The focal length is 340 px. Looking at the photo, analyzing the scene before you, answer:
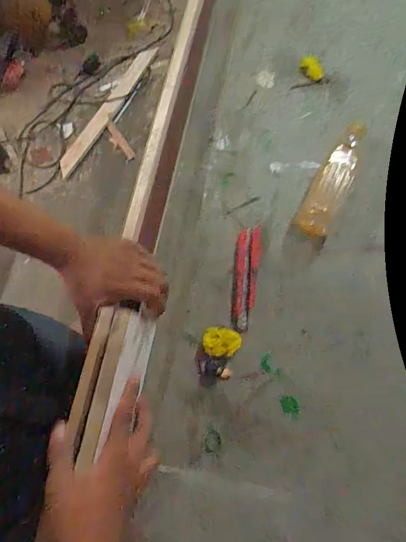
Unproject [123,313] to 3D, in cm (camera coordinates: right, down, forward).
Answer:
(-8.9, 4.7, 38.7)

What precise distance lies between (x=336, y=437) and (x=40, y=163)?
1548 millimetres

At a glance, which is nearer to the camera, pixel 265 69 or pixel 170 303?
pixel 170 303

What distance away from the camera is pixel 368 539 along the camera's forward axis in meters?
0.410

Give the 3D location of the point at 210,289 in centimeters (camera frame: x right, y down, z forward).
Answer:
(1.0, 2.6, 48.4)

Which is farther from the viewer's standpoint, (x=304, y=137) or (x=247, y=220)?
(x=304, y=137)

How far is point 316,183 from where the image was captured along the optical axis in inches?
20.62

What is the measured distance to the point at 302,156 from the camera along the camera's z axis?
1.850 feet

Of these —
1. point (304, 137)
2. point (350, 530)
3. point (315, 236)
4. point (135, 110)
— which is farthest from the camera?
point (135, 110)

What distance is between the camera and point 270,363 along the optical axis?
46.2 centimetres

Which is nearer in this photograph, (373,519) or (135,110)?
(373,519)

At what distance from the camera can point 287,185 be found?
1.783 ft

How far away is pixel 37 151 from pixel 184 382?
142.9cm

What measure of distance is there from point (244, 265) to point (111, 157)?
129.9 cm

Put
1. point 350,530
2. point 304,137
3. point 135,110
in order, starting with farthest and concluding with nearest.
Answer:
1. point 135,110
2. point 304,137
3. point 350,530

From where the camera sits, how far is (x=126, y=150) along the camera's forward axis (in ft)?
5.168

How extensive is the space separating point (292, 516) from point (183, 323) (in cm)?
26.8

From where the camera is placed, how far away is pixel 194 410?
43.9cm

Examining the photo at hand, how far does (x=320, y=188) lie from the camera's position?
50.6 cm

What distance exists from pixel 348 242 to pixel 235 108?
0.292 metres

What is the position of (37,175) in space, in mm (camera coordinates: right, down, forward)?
(-737, -424, 1536)

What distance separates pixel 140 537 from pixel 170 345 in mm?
220

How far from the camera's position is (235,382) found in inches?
17.82
